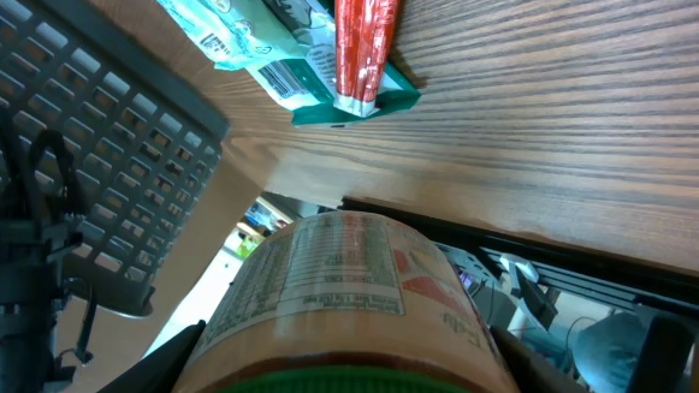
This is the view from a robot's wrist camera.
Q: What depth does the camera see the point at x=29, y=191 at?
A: 24.8 cm.
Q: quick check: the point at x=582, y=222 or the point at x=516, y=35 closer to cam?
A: The point at x=516, y=35.
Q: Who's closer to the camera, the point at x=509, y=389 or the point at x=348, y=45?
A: The point at x=509, y=389.
